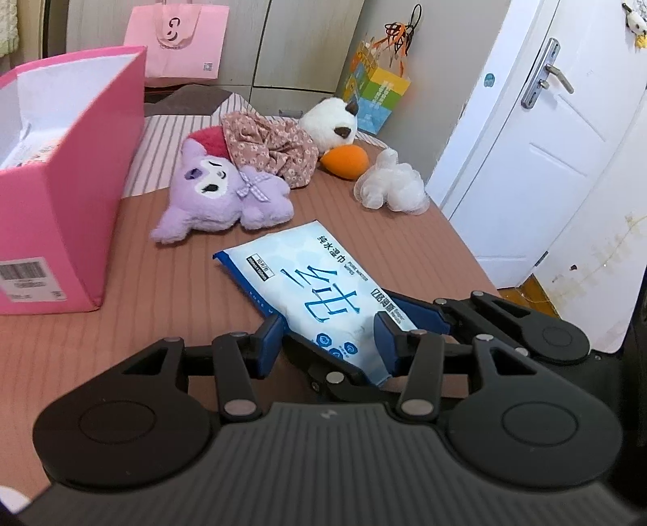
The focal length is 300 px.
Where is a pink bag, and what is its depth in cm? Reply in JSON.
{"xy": [182, 37], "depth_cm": 64.2}
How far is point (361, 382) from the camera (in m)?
0.114
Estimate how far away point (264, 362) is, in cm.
11.0
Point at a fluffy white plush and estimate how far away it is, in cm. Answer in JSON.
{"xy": [331, 119], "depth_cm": 32.8}
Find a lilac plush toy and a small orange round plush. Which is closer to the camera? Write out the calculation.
Lilac plush toy: pixel (210, 194), depth ≈ 21.2 cm
Small orange round plush: pixel (347, 161), depth ≈ 32.6 cm
Comparison: 21.2 < 32.6
Closer to the camera: lilac plush toy
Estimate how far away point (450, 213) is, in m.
0.827
